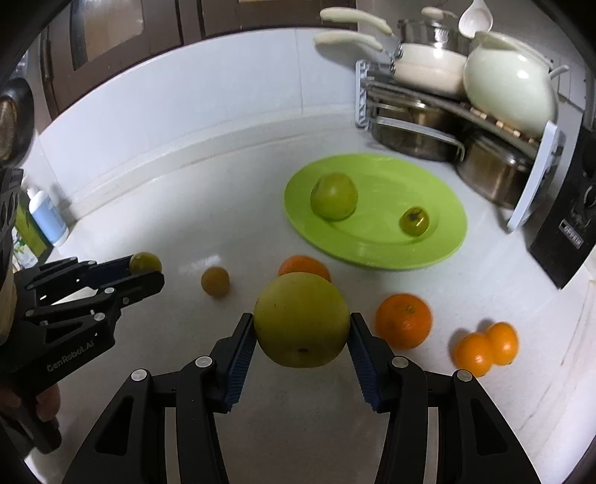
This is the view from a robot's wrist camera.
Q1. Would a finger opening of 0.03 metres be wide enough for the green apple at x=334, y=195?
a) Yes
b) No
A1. b) No

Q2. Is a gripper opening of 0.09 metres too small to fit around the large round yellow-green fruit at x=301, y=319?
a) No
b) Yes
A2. a) No

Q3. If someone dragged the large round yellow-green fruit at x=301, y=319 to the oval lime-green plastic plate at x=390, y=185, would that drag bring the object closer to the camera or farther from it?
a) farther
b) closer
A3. a) farther

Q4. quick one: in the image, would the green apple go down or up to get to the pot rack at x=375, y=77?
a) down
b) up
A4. b) up

